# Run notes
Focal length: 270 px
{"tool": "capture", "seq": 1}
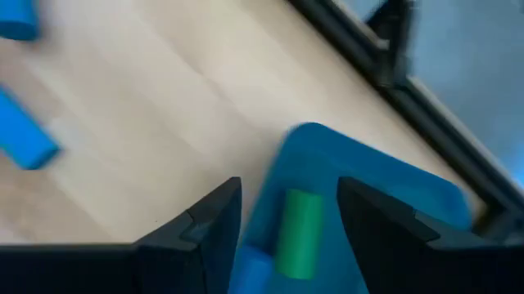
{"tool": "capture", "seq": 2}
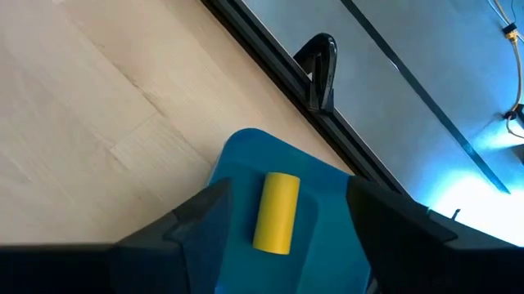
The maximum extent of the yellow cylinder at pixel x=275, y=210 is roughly 2.5 inches.
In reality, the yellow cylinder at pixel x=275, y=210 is 1.2 inches wide.
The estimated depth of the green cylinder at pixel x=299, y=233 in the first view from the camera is 7.9 inches.
